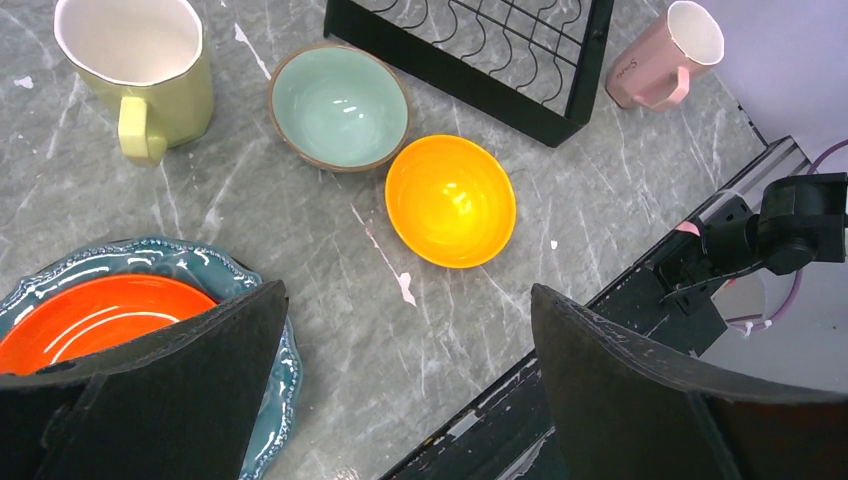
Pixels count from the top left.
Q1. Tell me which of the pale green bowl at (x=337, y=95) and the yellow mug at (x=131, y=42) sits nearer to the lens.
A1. yellow mug

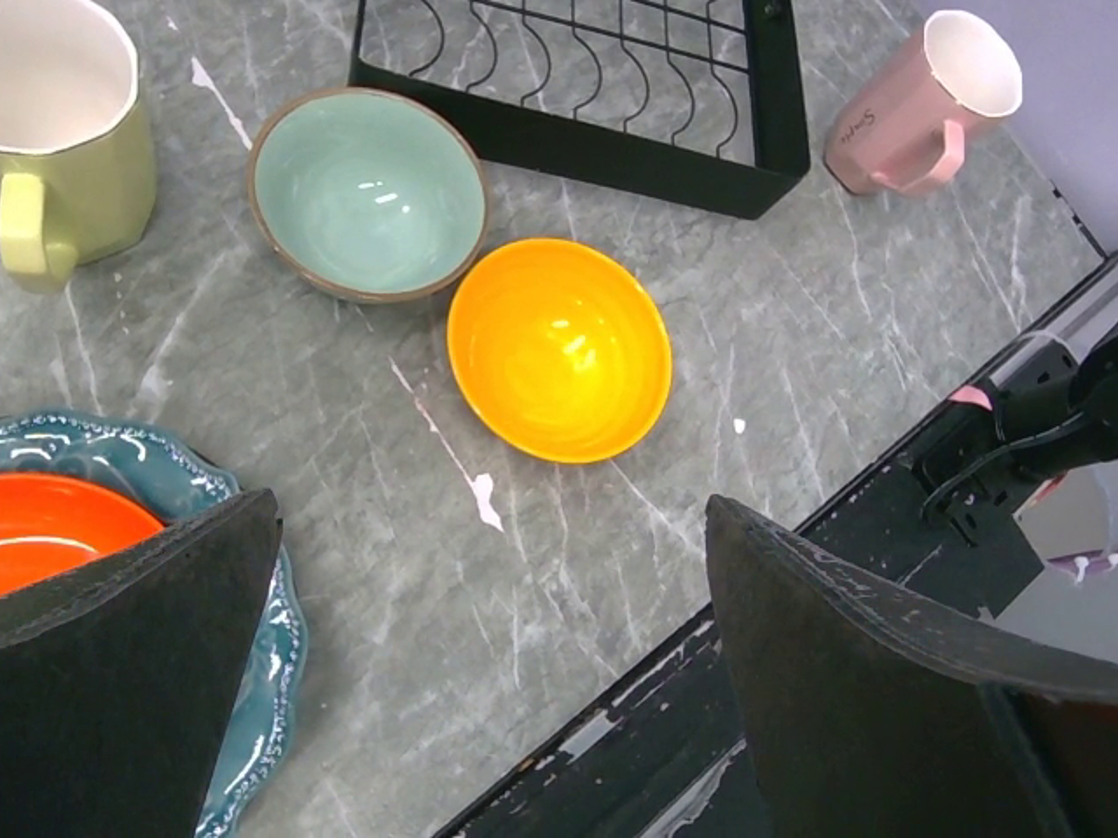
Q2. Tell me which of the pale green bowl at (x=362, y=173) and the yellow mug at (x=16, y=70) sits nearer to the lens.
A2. yellow mug

